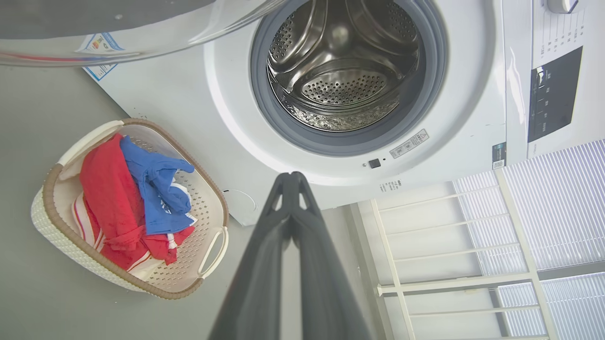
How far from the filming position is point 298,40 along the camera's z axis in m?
0.722

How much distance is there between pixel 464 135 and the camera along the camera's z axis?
439 millimetres

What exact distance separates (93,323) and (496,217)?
84.88 inches

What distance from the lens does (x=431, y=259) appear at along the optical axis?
1.779 meters

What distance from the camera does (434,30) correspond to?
0.351 metres

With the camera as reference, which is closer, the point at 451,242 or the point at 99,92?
the point at 99,92

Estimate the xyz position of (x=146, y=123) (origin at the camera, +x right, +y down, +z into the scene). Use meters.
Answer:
(-0.281, -0.074, 0.417)

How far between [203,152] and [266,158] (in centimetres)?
15.3

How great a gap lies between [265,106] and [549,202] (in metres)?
2.001

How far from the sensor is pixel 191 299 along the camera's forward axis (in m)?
0.554

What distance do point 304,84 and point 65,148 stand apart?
66.8 centimetres

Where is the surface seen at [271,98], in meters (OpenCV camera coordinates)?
(-0.059, -0.132, 0.470)

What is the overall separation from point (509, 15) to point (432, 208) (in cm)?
174.9

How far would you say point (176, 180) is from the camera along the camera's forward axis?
0.520 meters

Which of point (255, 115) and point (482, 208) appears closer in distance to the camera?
point (255, 115)

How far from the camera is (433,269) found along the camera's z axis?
176.6 centimetres

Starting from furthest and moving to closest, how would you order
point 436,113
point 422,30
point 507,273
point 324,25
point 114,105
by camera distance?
point 507,273 → point 324,25 → point 114,105 → point 436,113 → point 422,30

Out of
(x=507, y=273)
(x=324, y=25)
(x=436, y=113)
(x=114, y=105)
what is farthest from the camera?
(x=507, y=273)

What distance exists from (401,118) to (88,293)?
2.176 ft

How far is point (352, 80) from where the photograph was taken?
0.817m

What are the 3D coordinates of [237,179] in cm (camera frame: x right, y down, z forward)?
(-16.5, 4.1, 60.0)

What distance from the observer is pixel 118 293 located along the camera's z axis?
42.9cm

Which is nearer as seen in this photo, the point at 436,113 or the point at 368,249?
the point at 436,113
